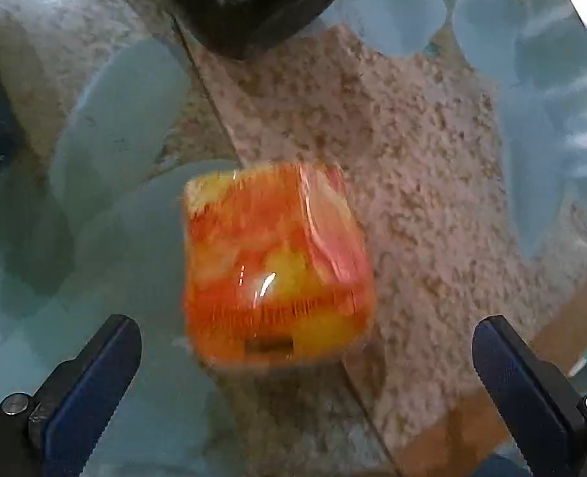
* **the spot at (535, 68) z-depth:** 9 in.
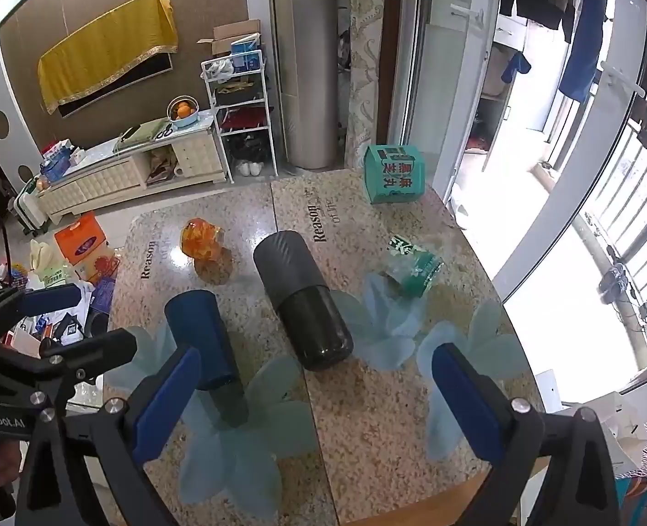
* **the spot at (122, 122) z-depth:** 59 in.
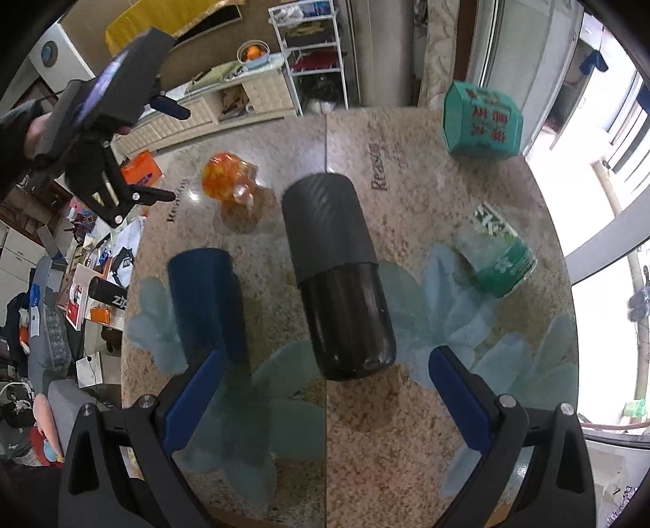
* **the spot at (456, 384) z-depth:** 3 in.
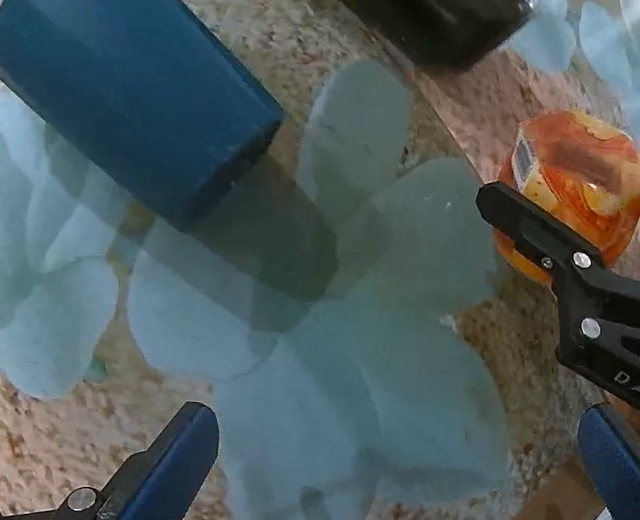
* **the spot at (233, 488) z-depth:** 6 in.
